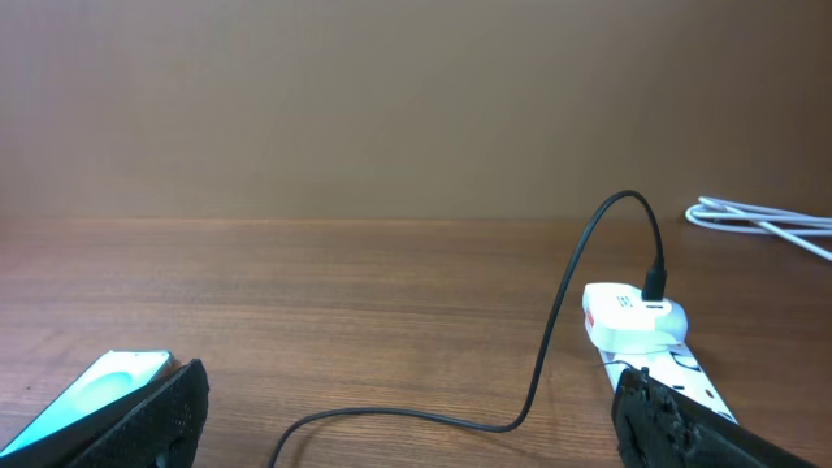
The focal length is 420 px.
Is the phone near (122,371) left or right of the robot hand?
left
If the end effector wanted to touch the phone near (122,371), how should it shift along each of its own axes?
left 0.249 m, down 0.185 m, forward 0.203 m
